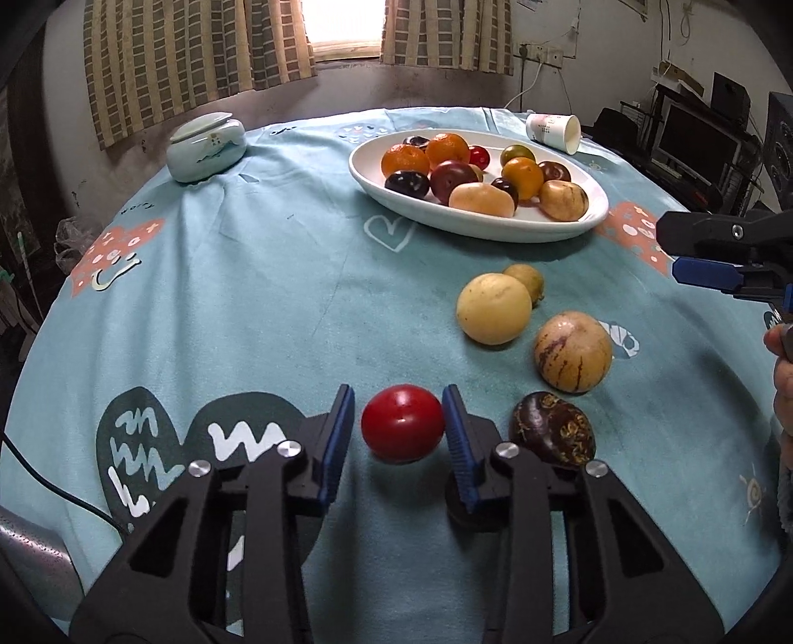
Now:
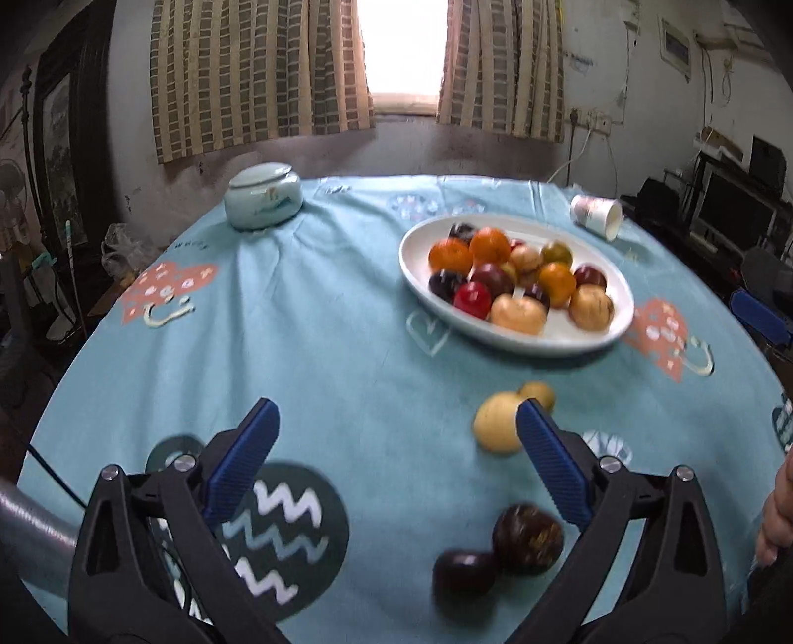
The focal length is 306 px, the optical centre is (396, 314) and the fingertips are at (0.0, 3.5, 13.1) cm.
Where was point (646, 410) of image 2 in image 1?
[641, 298]
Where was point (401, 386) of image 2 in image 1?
[366, 287]
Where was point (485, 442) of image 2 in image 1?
[475, 330]
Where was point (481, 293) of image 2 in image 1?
[444, 184]
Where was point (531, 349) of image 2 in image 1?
[506, 232]
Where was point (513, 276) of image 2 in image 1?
[474, 169]
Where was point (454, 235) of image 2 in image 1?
[407, 144]
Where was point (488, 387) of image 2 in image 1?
[466, 277]
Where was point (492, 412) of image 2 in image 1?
[478, 291]
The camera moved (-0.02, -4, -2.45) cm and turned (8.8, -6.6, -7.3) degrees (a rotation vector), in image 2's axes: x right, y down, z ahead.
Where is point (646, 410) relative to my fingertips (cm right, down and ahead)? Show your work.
In image 1: (641, 298)
Lens distortion: too large to triangulate
Estimated depth ≈ 17.9 cm
Right of the camera ≈ 20.7 cm
Down from the camera ≈ 8.0 cm
Offset = (right, down, depth) - fingertips = (20.7, 8.0, 17.9) - (0.0, 3.5, 13.1) = (20.7, 4.5, 4.8) cm
Between the fingers? no
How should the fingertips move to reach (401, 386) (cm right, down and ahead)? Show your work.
In image 1: (366, 287)
Lens distortion: small
Without the rotation = (366, 287) rotated by (-8.8, 6.6, 7.3) degrees = (402, 333)
Disparity in y = 333 - 386 = -53 px
Pixels from centre = 333 - 314 = 19 px
Depth = (focal length × move down - pixels from centre × move ahead) / disparity = (306 × (-4) - 19 × (-2.45)) / (-53) = (-1224 - (-46.55)) / (-53) = -1177.45 / (-53) = 22.2 cm
Right of the camera = (x - centre x) × depth / focal length = (401 - 396) × 22.2 / 306 = 0.4 cm
Down from the camera = (y - centre y) × depth / focal length = (386 - 314) × 22.2 / 306 = 5.2 cm
Offset = (right, down, depth) - fingertips = (0.4, 5.2, 22.2) - (0.0, 3.5, 13.1) = (0.4, 1.7, 9.1) cm
Between the fingers? no
